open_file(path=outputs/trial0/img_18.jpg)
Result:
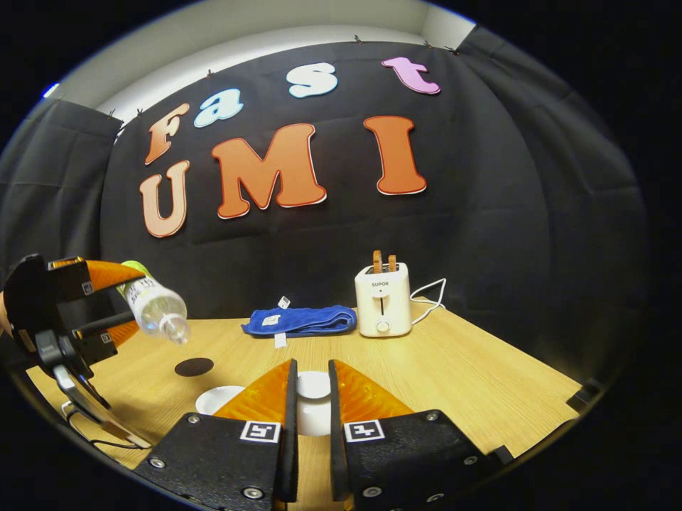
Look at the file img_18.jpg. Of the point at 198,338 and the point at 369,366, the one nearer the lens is the point at 369,366.
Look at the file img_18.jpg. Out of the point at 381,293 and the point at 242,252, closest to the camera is the point at 381,293.
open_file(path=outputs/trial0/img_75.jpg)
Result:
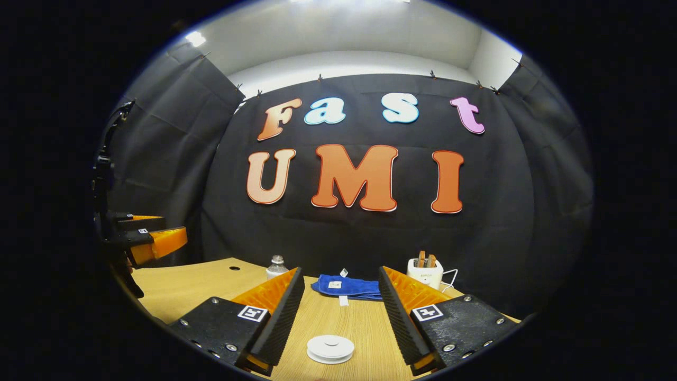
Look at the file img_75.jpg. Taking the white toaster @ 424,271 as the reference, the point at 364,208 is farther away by 25 cm.
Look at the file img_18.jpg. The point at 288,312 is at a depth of 61 cm.
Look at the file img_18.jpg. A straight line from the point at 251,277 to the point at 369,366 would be 48 cm long.
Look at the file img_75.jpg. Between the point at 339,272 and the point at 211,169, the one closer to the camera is the point at 339,272.
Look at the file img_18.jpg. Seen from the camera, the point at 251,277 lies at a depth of 66 cm.
